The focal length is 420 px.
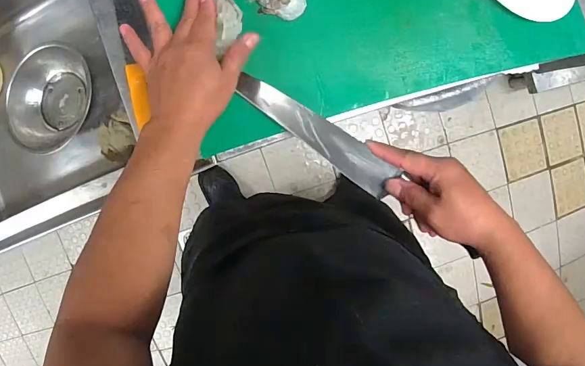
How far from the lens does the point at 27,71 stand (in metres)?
0.744

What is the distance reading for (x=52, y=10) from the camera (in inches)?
30.26

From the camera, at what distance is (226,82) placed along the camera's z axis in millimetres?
411

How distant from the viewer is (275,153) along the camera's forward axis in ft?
4.367

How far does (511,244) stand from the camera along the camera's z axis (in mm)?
359

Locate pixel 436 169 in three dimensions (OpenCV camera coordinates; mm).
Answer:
(148, -16, 410)

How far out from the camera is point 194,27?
16.39 inches

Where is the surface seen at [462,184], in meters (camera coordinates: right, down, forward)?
(0.171, -0.002, 0.395)

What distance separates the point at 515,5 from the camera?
457 millimetres

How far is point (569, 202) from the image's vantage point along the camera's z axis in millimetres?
1391

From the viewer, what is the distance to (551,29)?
0.470 meters

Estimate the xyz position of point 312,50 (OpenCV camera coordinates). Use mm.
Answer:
(26, -157, 475)

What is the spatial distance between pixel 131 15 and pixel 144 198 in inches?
11.16

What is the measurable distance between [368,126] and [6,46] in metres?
1.078
